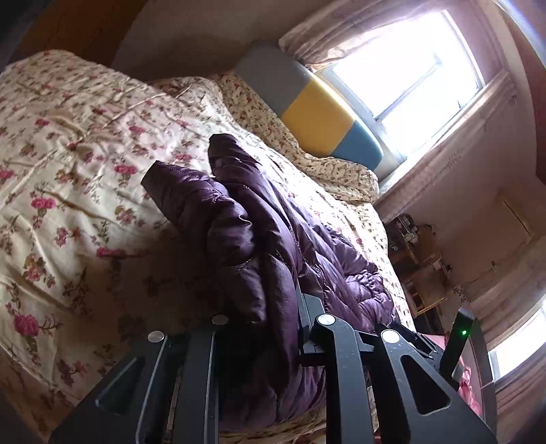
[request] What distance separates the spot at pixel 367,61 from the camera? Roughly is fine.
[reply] I'd say 105 cm.
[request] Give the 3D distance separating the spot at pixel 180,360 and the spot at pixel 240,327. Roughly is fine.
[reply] approx 3 cm
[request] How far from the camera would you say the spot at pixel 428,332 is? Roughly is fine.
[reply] I'd say 172 cm.
